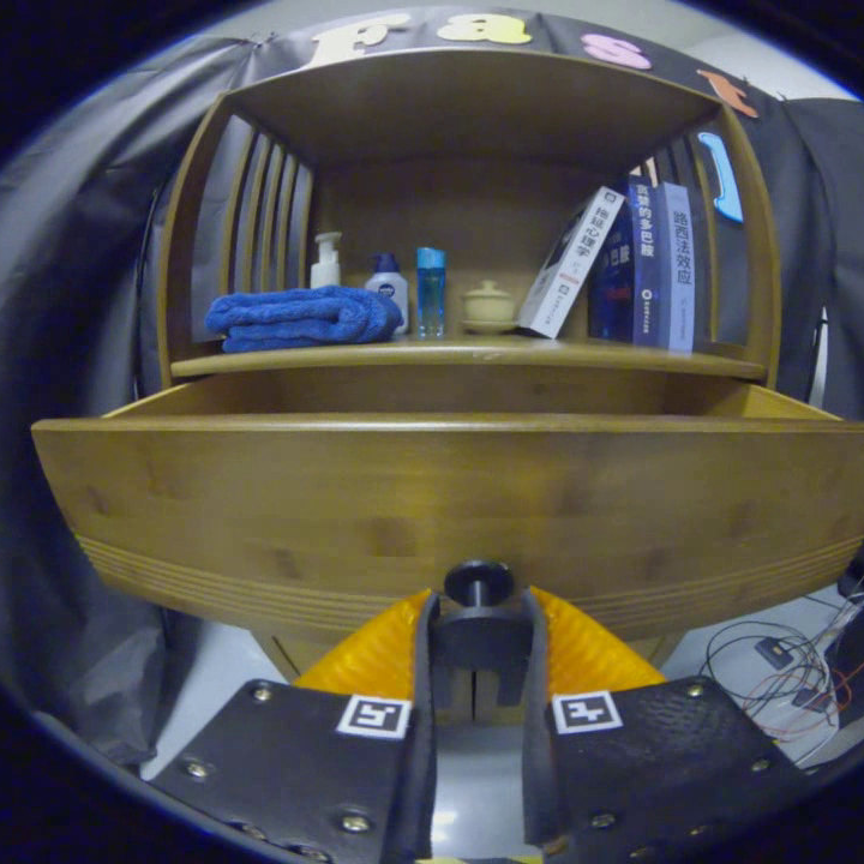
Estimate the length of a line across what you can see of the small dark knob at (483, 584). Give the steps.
Actual span: about 2.7 cm
Edges: (444, 584), (513, 584)
Span in pixels = 513 - 444 = 69 px
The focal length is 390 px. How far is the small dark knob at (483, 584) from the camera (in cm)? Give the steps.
Depth = focal length * actual span / span in pixels = 390 * 2.7 / 69 = 15.3 cm
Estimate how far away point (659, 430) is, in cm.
13.7
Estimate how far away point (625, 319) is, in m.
0.44
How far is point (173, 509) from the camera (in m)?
0.14
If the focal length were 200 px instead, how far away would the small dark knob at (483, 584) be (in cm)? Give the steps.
Depth = focal length * actual span / span in pixels = 200 * 2.7 / 69 = 7.8 cm
